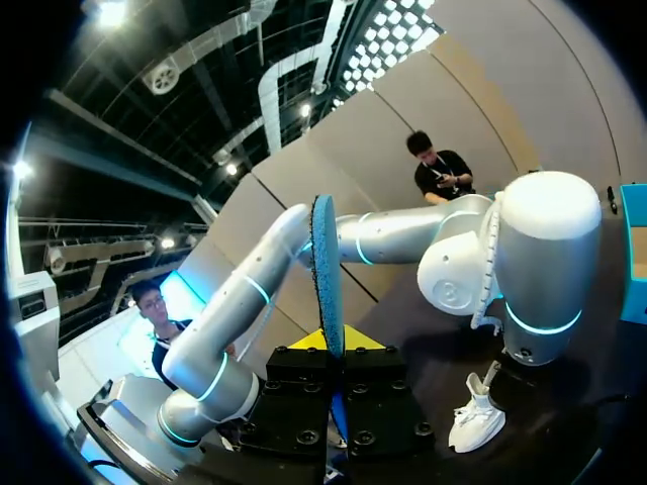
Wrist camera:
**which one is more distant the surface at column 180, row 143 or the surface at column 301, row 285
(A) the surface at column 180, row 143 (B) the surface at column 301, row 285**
A

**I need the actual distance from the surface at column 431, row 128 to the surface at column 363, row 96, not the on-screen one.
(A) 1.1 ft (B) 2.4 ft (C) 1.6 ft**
B

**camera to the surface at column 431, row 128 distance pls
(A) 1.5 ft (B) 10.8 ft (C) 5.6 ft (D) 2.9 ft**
C

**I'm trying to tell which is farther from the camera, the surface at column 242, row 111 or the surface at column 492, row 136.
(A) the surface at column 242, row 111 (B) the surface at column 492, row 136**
A

